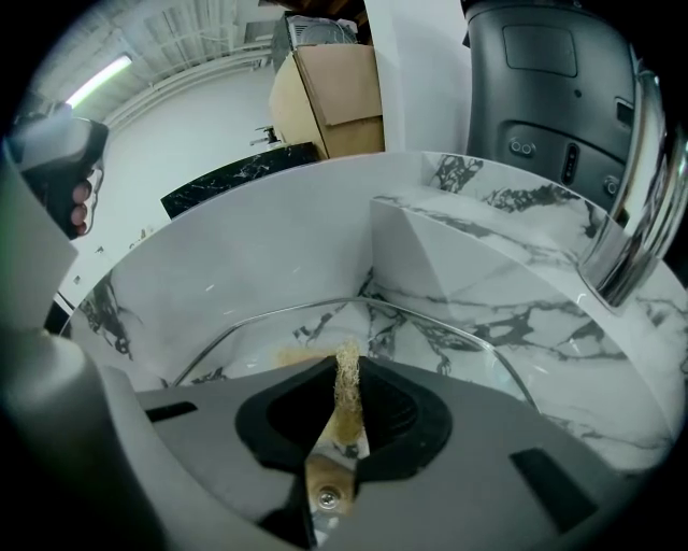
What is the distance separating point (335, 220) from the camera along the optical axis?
144 mm

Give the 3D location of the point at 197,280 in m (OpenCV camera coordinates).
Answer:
(-0.118, 0.002, 0.103)

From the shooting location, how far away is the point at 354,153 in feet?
1.481

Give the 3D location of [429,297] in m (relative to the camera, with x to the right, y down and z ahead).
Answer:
(0.077, 0.019, 0.141)

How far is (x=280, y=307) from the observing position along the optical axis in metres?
0.165

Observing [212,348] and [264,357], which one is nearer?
[212,348]

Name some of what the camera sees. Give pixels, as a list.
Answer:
- glass pot lid [434, 342]

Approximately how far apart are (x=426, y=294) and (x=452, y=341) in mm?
54

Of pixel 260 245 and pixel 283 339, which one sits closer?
pixel 260 245

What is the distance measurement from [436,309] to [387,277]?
7.0 centimetres

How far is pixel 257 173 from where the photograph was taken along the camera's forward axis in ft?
1.347

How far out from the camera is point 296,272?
0.502 ft

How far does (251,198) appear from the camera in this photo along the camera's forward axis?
0.319ft

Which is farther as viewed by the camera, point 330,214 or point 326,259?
point 326,259

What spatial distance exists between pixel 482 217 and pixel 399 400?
0.448 feet

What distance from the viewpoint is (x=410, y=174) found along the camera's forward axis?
15.5 cm

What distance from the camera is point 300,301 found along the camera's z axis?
179 millimetres

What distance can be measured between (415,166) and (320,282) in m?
0.169
